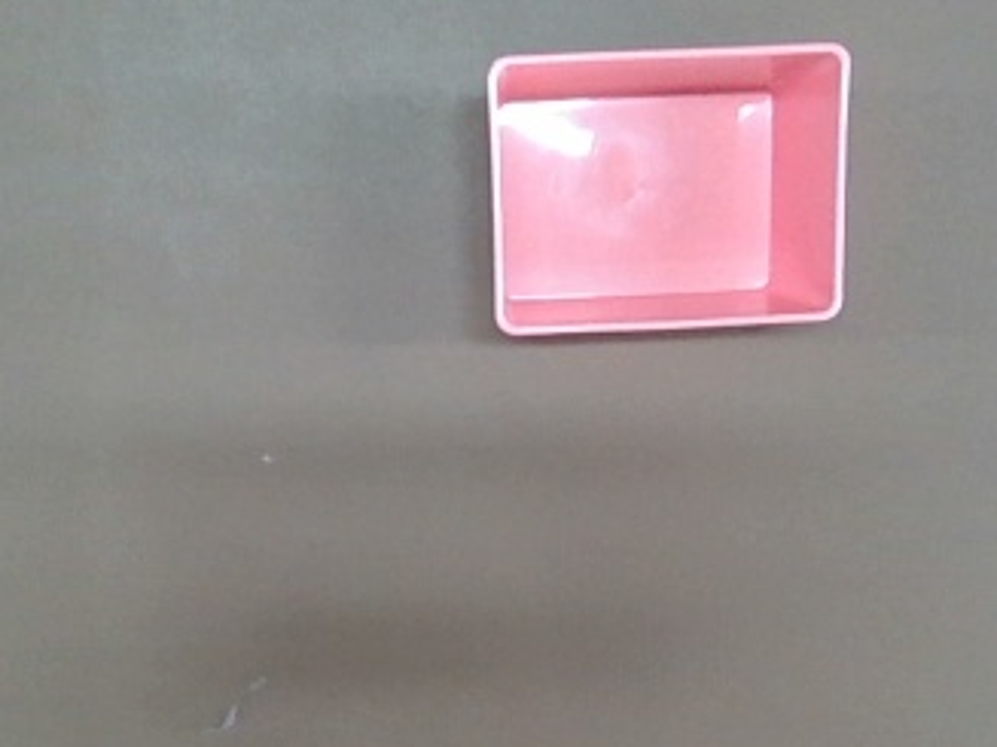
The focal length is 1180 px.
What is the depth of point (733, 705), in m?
0.60
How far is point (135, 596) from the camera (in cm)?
57.7
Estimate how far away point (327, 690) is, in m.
0.59
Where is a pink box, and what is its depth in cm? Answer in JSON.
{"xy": [669, 181], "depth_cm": 54.0}
